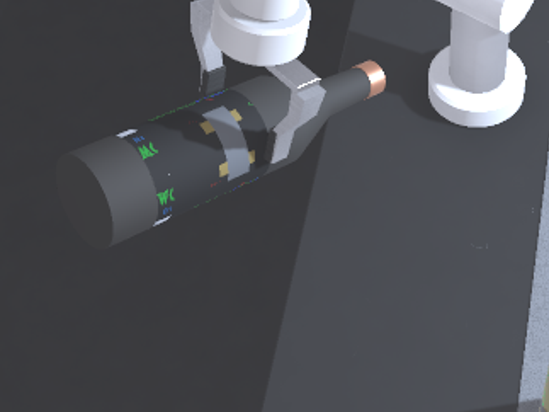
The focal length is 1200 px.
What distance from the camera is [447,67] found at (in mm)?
1350

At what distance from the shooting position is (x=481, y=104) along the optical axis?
1.31m

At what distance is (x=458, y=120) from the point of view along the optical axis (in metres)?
1.33

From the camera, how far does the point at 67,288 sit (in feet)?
6.84

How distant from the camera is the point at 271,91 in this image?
3.128 ft

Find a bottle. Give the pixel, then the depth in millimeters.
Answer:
(191,154), 898 millimeters

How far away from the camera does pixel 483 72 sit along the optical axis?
129.5cm

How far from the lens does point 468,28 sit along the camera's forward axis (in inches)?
49.07
